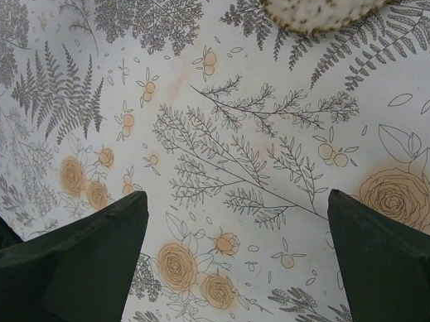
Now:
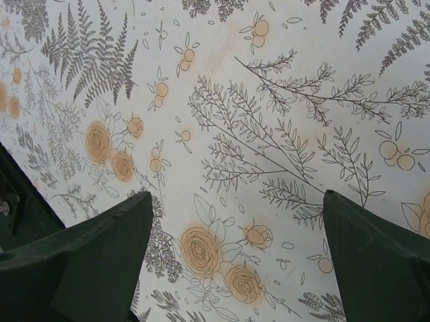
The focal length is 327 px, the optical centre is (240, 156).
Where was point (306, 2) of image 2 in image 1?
[244, 34]
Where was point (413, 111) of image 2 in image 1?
[341, 116]
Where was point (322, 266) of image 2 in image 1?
[285, 262]
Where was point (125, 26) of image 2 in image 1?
[90, 67]
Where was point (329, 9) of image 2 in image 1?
[264, 38]
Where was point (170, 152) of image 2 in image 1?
[140, 177]
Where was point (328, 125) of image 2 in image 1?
[274, 136]
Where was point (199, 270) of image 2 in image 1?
[176, 284]
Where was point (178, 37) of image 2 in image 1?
[139, 72]
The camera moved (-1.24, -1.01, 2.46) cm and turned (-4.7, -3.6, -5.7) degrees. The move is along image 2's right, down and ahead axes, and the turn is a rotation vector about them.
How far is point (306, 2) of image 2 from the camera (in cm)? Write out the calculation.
Same point in image 1: (244, 34)
Lens distortion: small
With the camera's turn undone = (244, 34) rotated by (4.7, 3.6, 5.7) degrees = (279, 4)
Shift in x = 279 − 306 = -27 px
Pixels from centre = 279 − 240 = 39 px
Depth = (focal length × move right − pixels from centre × move ahead) / shift = (327 × (-1.24) − 39 × 2.46) / (-27) = (-405.48 − 95.94) / (-27) = -501.42 / (-27) = 18.6 cm
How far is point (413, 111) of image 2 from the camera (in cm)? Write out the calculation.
Same point in image 1: (341, 116)
Lens distortion: small
With the camera's turn undone = (341, 116) rotated by (4.7, 3.6, 5.7) degrees = (370, 99)
Shift in x = 370 − 413 = -43 px
Pixels from centre = 370 − 240 = 130 px
Depth = (focal length × move right − pixels from centre × move ahead) / shift = (327 × (-1.24) − 130 × 2.46) / (-43) = (-405.48 − 319.8) / (-43) = -725.28 / (-43) = 16.9 cm
